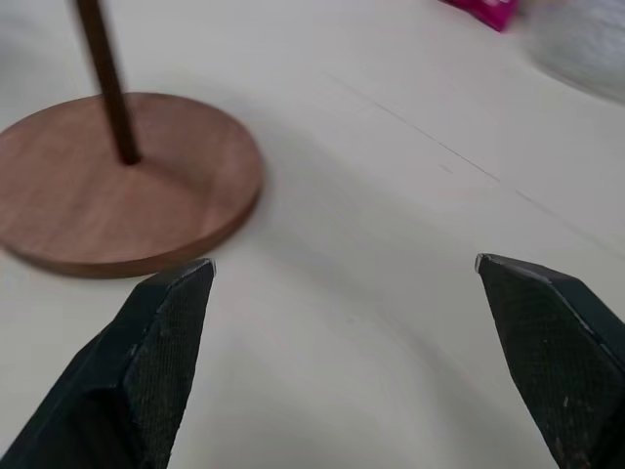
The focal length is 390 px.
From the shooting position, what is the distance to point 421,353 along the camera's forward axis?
0.497ft

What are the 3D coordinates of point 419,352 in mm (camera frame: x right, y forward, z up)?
(44, 152, -46)

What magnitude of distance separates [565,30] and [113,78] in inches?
17.17

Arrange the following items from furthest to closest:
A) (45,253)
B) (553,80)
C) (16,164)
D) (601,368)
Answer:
(553,80), (16,164), (45,253), (601,368)

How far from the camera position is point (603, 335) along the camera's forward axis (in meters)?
0.061

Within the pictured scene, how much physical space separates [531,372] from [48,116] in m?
0.261

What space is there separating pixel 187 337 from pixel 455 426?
8.8 centimetres

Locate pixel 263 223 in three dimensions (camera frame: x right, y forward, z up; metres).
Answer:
(-0.023, 0.204, 0.006)

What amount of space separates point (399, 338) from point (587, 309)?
10.0 centimetres

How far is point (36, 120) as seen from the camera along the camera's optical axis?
21.8cm

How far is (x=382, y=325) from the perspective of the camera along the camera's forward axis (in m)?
0.168

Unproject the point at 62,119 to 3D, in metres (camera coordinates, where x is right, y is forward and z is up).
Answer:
(-0.142, 0.222, 0.067)

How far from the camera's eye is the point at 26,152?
19.9 cm

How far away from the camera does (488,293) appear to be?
0.095 metres

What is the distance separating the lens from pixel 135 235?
173mm

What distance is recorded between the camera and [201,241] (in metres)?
0.178

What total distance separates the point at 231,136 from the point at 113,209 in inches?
3.29

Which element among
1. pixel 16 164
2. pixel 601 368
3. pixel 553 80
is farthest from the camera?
pixel 553 80

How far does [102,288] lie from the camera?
16.5 cm

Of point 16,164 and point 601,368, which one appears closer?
point 601,368

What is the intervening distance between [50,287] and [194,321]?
113 mm

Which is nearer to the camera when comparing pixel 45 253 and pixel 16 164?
pixel 45 253

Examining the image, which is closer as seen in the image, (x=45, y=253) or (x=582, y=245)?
(x=45, y=253)
